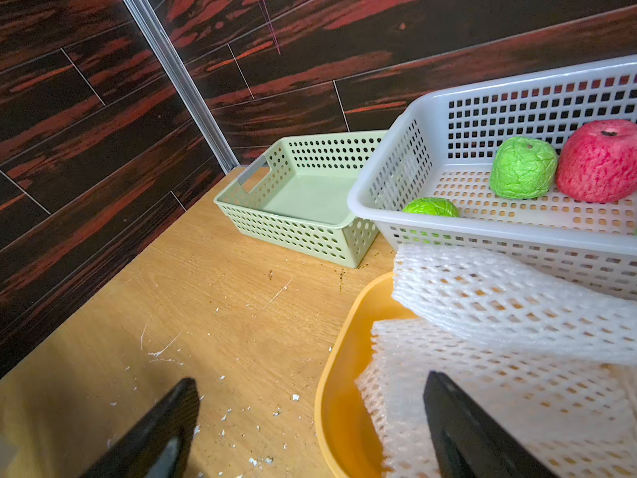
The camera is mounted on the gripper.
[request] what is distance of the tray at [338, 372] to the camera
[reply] Somewhere near 22.1 cm.
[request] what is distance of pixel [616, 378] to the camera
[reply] Somewhere near 16.9 cm.
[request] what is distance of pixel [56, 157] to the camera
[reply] Somewhere near 54.6 cm.
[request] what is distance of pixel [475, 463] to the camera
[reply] Somewhere near 7.8 cm.
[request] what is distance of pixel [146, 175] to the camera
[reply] Somewhere near 68.6 cm.
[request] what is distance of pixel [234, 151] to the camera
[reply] Somewhere near 81.0 cm.
